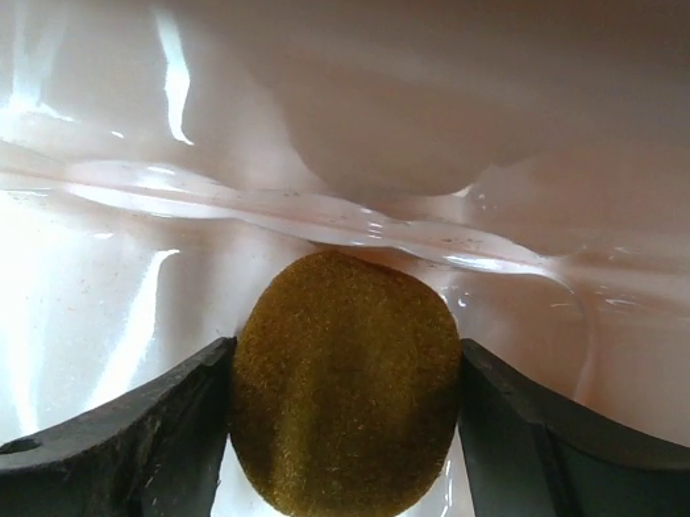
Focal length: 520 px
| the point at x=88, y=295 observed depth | 0.15 m |
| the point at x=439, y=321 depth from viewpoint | 0.12 m |
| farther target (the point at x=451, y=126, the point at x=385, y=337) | the point at x=451, y=126 |
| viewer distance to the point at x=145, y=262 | 0.15 m |
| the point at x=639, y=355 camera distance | 0.18 m |
